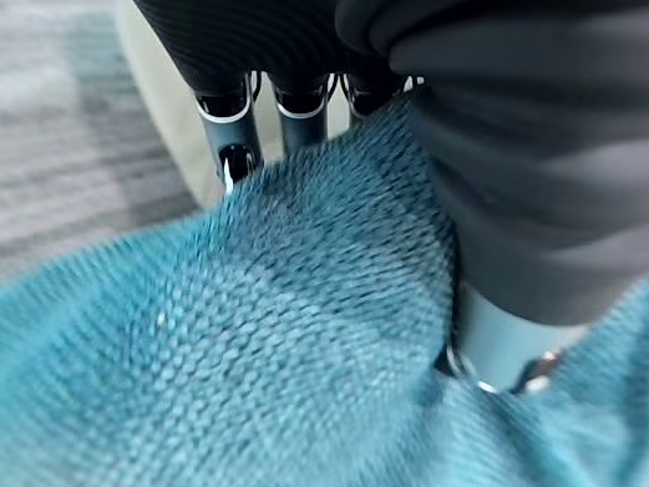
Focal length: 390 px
camera-to-spot at pixel (241, 107) minus camera-to-spot at pixel (376, 122) in centimeters?
=> 3.9 cm
How far does the spot at pixel (1, 346) lie from the point of view of this shot in centimeters?
=> 9.4 cm
the depth at the spot at pixel (166, 356) in centimeters?
=> 8.2 cm
The spot at pixel (406, 130) is how far from the camera in centimeters?
=> 8.8 cm
The spot at pixel (237, 417) is how far from the camera in centimeters?
=> 8.2 cm
How far away does the spot at pixel (446, 216) sit from the point where this was shot in centimeters?
=> 8.4 cm
How far is the spot at pixel (376, 122) from the spot at pixel (1, 346) in centimeters?
=> 9.9 cm
